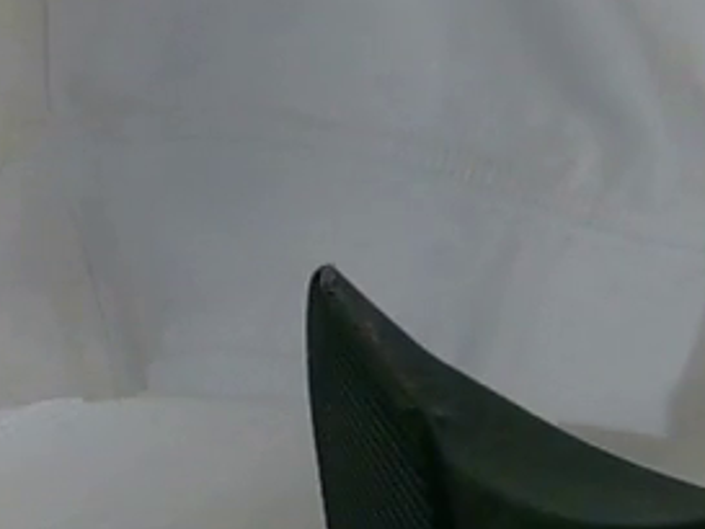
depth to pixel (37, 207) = 29 cm
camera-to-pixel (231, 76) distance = 29 cm
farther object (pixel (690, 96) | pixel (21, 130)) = Pixel (690, 96)
